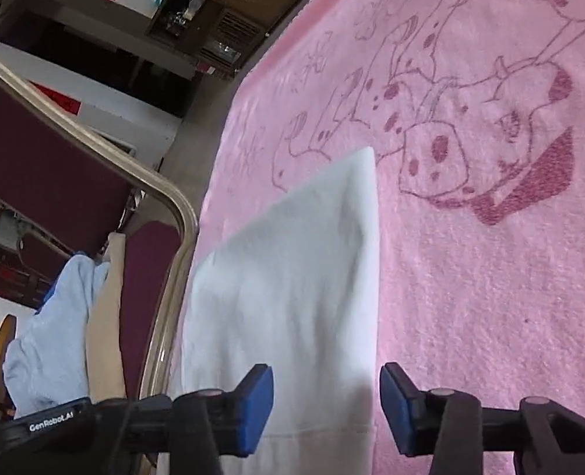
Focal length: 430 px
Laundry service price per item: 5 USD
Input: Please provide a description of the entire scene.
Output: A white piece of fabric rests on a pink cloth surface decorated with darker pink cartoon-like drawings, and parts of a black gripper appear along the bottom edge. To the left stands what appears to be a chair with a maroon panel and a metal frame, with light blue and beige items upon it. The background at the upper left shows a greyish floor and some dark, indistinct objects.
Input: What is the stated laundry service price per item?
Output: 5 USD per item
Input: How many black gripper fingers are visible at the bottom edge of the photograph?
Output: There are two black gripper fingers visible.
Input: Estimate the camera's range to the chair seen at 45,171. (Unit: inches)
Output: 22.8 inches
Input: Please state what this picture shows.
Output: The picture shows a white piece of fabric lying on a pink patterned cloth surface, viewed from above a black robotic gripper.
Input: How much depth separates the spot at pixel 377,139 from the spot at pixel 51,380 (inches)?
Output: 6.5 inches
